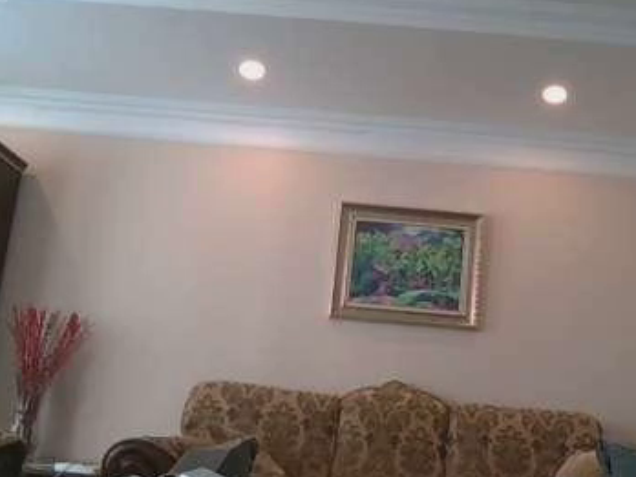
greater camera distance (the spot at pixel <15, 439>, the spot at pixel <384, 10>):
spot at pixel <384, 10>
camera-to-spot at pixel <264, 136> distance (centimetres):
412
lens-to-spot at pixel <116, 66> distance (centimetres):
388
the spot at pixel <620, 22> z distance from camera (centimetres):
304
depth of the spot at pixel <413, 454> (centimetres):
328
